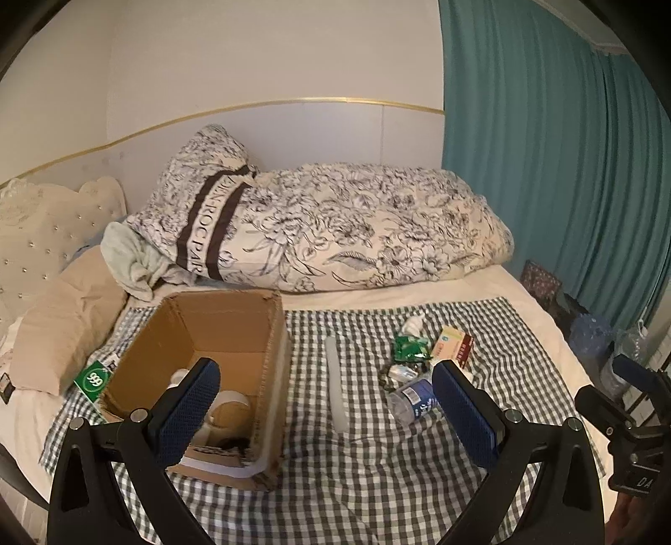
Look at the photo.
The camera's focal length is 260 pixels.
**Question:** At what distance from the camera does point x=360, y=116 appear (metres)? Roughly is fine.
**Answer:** 1.07

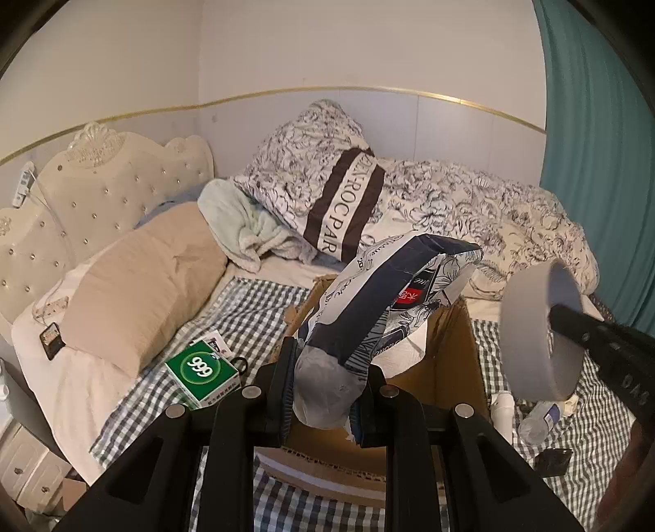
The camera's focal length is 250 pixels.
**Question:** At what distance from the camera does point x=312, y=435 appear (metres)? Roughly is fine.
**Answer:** 0.30

